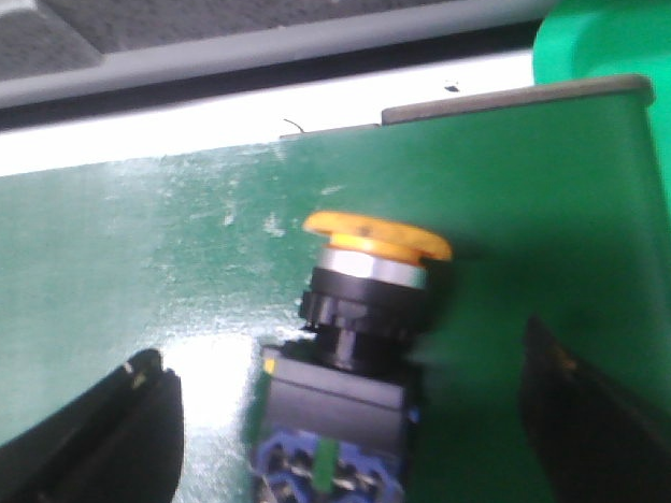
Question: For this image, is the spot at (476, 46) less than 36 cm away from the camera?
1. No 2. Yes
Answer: 2. Yes

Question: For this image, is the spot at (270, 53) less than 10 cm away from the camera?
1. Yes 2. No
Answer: 2. No

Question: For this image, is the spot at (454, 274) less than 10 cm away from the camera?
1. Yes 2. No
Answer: 2. No

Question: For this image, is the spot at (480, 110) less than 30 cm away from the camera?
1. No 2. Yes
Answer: 2. Yes

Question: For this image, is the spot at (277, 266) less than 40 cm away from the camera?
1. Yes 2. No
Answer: 1. Yes

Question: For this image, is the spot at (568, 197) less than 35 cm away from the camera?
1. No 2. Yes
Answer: 2. Yes

